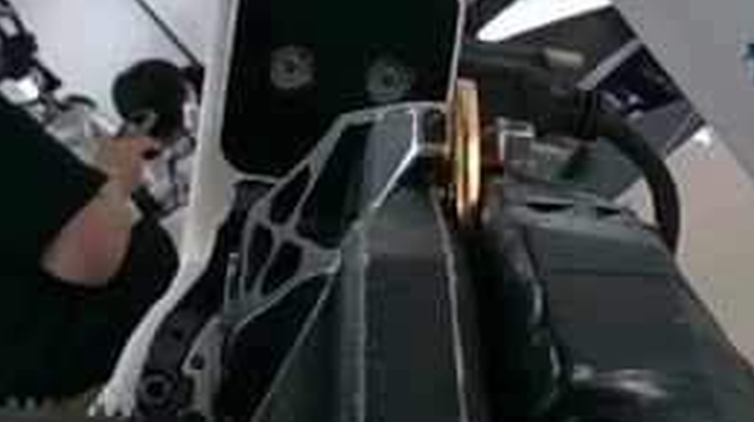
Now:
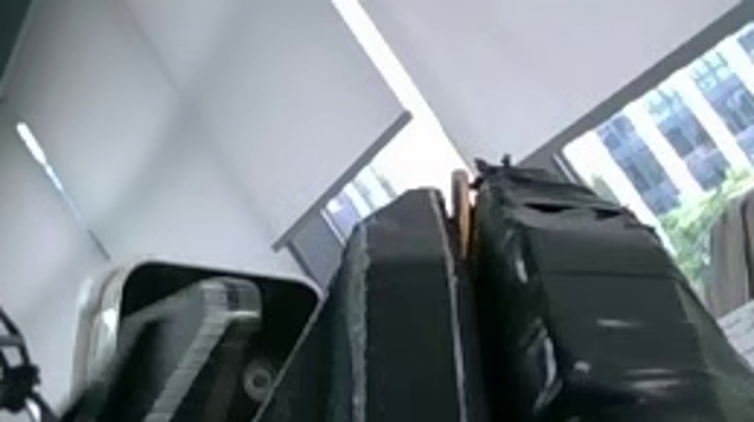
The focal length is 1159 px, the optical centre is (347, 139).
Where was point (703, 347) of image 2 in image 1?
on the gripper
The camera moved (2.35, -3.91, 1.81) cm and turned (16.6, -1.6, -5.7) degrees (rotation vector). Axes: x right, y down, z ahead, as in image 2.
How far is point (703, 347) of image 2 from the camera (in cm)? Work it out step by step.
Match in image 1: it moves with the camera, so can't triangulate
Estimated depth: about 6.8 cm
